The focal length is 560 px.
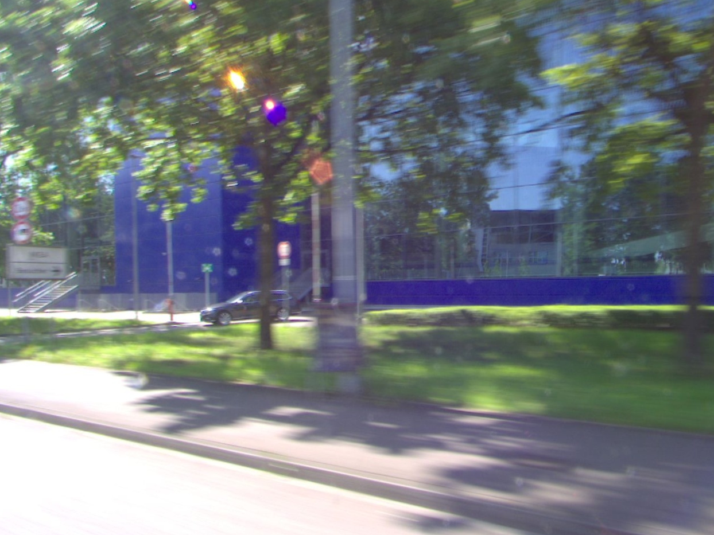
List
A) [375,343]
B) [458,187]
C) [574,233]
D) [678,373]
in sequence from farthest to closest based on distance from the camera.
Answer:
[574,233]
[458,187]
[375,343]
[678,373]

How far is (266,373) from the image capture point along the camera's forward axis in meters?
9.53

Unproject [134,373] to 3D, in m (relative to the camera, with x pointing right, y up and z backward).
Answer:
(-3.96, -1.83, -10.56)

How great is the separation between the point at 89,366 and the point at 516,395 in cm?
864

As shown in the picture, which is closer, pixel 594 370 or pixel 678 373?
pixel 678 373

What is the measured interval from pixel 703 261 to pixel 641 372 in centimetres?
203

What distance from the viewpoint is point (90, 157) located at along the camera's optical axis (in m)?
15.6

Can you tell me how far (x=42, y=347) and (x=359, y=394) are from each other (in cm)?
1011

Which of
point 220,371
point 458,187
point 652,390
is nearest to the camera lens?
point 652,390

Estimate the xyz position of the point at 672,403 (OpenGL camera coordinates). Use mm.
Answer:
(3319, -1373, -5536)

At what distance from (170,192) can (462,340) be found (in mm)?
9814

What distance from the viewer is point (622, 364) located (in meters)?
10.8

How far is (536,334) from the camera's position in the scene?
14092mm

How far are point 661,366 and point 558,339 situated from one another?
390cm

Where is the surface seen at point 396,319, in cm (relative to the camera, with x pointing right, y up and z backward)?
(146, -181, -2017)

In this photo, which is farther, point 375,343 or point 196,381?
point 375,343

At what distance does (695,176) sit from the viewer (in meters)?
8.48

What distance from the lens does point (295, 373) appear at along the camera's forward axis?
30.4ft

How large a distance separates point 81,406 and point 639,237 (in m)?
43.2

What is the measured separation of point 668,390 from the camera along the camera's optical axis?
7.06 meters

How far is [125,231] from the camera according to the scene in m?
44.8

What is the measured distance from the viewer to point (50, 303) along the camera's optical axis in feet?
144

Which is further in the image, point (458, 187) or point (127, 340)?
point (458, 187)
